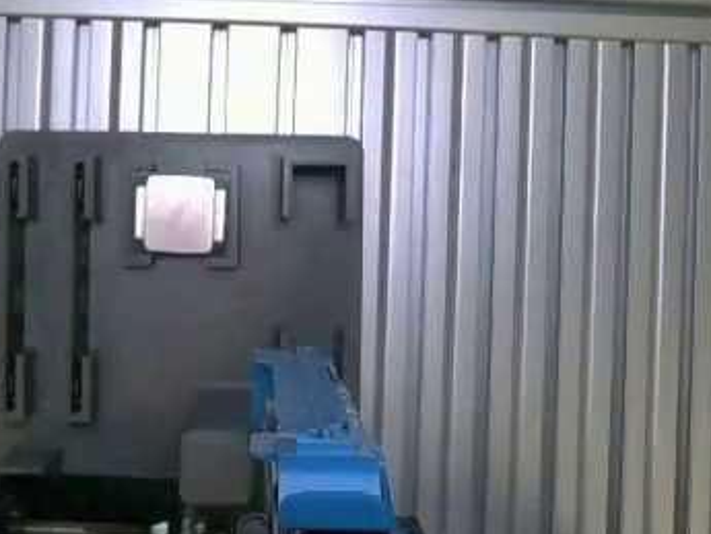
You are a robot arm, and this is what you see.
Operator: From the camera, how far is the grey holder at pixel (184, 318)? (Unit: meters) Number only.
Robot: 0.452
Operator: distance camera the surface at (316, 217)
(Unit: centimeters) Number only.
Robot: 45.9
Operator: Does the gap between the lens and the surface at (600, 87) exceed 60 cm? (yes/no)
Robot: No.
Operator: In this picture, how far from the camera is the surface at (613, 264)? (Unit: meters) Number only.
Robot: 0.491
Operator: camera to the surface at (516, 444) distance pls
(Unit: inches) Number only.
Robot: 19.2
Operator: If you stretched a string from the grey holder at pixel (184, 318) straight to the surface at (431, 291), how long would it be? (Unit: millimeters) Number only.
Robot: 142
